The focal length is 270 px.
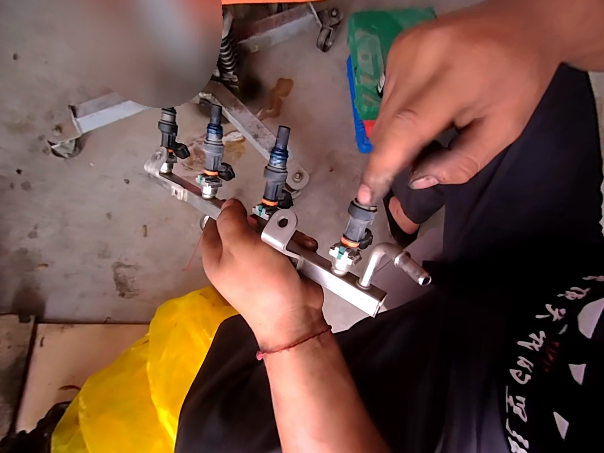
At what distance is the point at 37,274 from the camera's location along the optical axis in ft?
2.493

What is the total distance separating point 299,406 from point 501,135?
0.206m

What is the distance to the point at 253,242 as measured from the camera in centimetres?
19.6

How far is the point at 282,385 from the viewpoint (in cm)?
17.9

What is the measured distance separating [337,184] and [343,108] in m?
0.283

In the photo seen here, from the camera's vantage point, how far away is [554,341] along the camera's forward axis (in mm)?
257

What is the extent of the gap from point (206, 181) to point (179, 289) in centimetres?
59.4

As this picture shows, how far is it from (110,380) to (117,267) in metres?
0.302

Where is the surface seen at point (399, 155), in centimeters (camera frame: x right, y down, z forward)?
(4.9, -3.6, 13.4)

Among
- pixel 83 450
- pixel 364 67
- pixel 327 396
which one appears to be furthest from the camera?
pixel 364 67

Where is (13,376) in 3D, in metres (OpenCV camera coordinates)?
(-0.722, 0.375, 0.665)

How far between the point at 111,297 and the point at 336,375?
2.568 feet

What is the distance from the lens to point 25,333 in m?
0.703

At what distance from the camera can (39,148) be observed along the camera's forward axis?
814 millimetres

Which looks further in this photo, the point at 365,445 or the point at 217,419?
the point at 217,419

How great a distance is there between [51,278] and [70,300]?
3.53 inches

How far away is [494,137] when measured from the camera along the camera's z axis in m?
0.148

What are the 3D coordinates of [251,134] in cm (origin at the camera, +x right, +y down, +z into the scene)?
(-13.4, -24.2, 70.0)

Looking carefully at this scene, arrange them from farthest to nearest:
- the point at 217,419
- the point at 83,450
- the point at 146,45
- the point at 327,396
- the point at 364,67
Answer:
the point at 146,45
the point at 364,67
the point at 83,450
the point at 217,419
the point at 327,396

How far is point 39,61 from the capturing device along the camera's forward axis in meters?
0.884

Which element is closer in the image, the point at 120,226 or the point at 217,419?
the point at 217,419

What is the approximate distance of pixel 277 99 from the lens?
882 mm
